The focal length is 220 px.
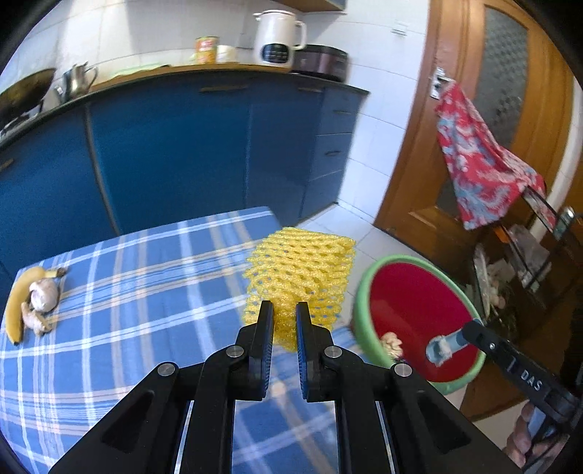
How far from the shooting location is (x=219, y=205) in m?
0.741

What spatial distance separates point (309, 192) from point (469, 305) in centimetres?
96.3

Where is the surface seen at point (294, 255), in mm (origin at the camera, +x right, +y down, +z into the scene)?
(5, 4, 146)

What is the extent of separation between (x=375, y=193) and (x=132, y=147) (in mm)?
1254

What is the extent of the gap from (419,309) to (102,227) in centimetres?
78.3

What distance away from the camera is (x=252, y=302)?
0.129 m

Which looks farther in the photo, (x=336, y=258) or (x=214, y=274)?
(x=214, y=274)

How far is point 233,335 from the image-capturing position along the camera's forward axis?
0.697 ft

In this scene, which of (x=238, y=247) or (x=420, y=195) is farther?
(x=420, y=195)

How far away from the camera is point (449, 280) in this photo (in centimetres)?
34.0

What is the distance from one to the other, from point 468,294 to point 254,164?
1.066 meters

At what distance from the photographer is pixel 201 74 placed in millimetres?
415

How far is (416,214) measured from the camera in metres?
1.110

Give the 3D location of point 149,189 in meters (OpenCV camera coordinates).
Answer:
(-0.367, -0.159, 0.505)

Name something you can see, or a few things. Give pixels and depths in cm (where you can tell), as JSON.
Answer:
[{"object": "red cloth", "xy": [480, 164]}, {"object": "garlic bulb", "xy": [43, 297]}, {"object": "blue plaid table", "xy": [145, 276], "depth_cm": 24.6}, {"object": "wooden door", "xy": [491, 120]}, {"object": "yellow foam fruit net", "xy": [302, 272]}, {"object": "bin", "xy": [415, 313], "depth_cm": 40.7}]

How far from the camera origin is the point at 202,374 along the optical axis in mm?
60

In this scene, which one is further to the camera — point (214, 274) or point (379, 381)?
point (214, 274)

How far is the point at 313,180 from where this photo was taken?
3.652ft
